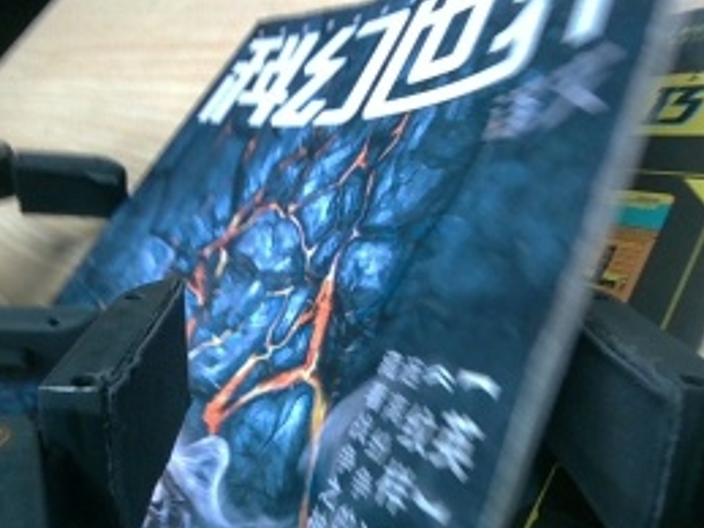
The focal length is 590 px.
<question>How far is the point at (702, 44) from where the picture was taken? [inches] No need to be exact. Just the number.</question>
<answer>6</answer>
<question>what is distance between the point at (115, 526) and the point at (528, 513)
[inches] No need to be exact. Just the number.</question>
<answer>3</answer>
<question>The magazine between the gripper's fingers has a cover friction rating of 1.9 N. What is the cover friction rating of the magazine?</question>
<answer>The cover friction rating of the magazine is 1.9 N.</answer>
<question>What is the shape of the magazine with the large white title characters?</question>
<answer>The magazine is rectangular.</answer>
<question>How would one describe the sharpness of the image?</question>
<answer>Somewhat blurry</answer>
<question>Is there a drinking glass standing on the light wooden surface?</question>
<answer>No, there is no drinking glass on the wooden surface.</answer>
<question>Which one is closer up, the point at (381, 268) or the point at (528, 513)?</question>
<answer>point at (528, 513)</answer>
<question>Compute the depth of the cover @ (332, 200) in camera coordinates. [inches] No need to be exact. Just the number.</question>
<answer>6</answer>
